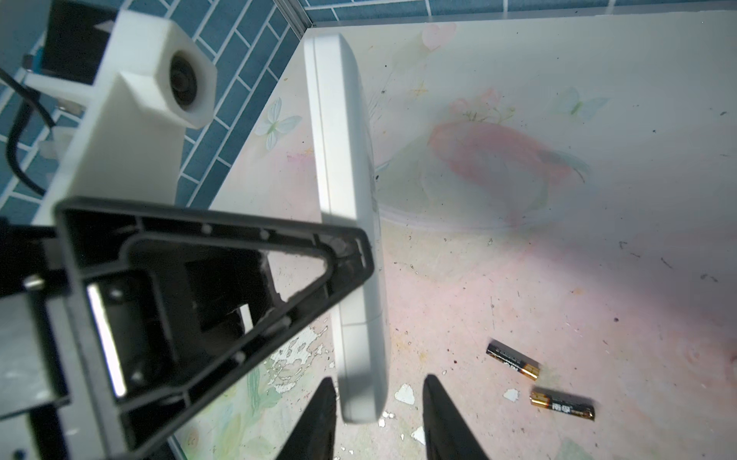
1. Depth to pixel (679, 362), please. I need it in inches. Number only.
7.8
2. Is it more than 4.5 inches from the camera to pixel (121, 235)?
No
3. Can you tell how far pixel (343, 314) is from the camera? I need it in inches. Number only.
3.5
